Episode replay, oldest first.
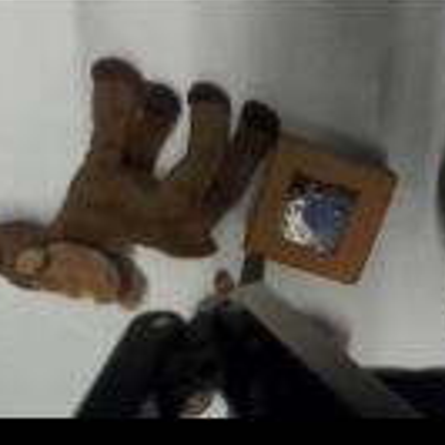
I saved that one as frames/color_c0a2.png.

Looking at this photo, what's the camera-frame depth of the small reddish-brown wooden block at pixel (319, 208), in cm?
28.7
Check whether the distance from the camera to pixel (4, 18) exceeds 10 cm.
yes
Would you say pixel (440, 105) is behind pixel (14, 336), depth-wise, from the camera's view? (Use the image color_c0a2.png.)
no
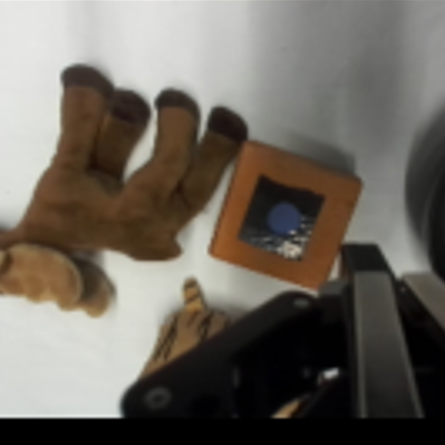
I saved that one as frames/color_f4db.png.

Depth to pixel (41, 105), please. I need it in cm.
34.0
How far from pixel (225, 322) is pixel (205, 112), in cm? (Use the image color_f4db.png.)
17.1
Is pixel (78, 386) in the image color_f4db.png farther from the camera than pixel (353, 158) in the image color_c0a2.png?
yes
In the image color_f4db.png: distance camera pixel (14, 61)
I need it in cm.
33.6
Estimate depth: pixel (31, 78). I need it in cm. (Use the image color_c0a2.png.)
33.2
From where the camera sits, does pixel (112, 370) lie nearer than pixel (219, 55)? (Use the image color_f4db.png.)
no
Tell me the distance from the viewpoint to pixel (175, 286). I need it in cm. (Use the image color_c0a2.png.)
36.1
